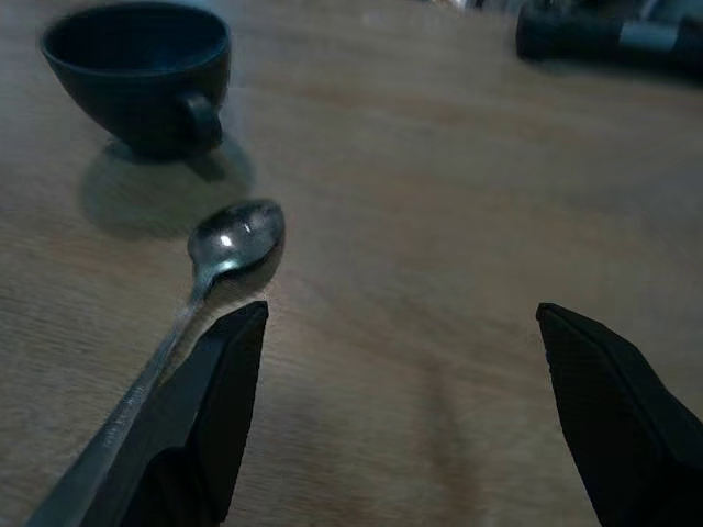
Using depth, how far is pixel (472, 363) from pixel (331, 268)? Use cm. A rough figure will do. ~8 centimetres
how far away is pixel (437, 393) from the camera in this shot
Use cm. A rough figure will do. ~17 centimetres
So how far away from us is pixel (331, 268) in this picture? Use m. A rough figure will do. ~0.21 metres
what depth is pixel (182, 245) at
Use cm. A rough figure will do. ~22 centimetres
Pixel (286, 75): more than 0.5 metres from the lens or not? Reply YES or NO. NO
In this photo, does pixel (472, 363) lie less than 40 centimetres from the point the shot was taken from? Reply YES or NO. YES
